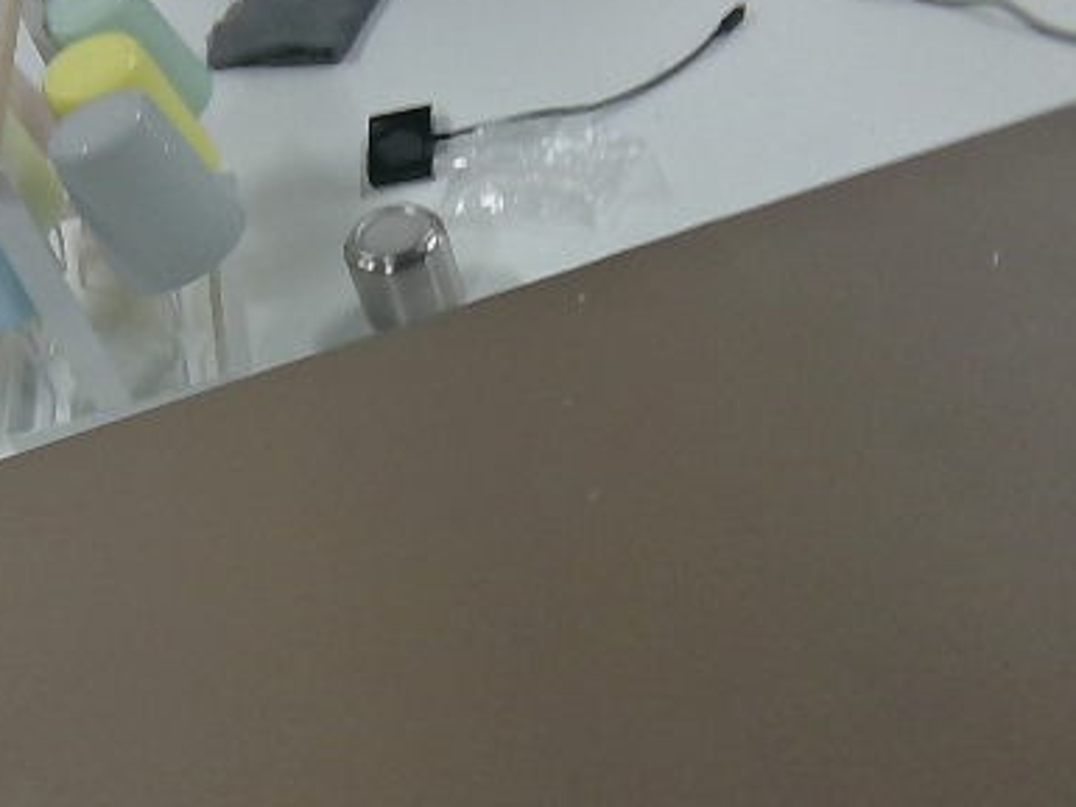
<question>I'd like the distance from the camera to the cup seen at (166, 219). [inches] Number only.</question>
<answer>23</answer>
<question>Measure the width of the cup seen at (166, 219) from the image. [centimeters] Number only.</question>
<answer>6</answer>
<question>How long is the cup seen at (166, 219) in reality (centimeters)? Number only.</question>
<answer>9</answer>
